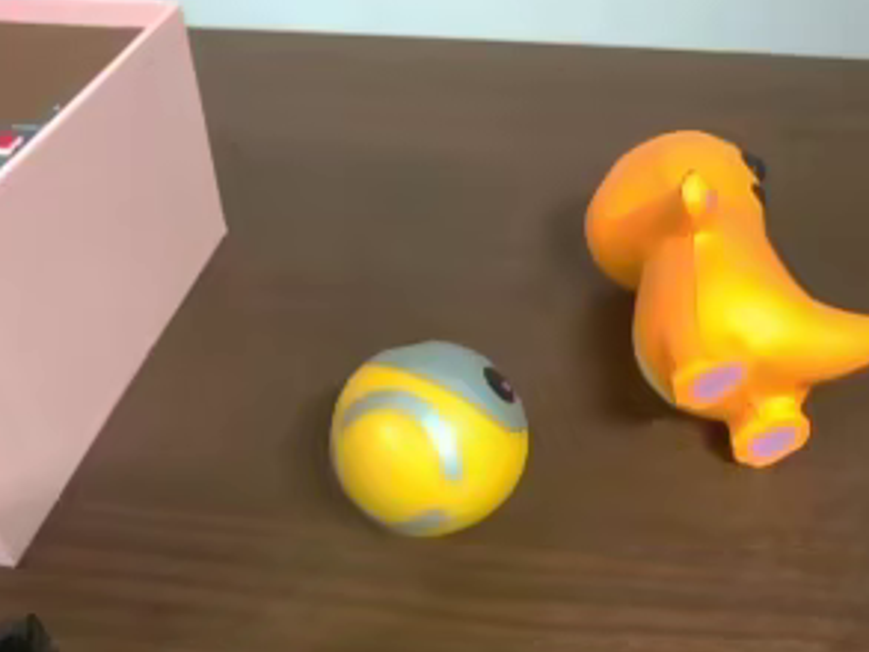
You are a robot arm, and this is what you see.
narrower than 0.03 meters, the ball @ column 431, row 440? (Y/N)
N.
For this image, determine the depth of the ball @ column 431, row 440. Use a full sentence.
Along the camera's viewing axis, the ball @ column 431, row 440 is 10.9 inches out.
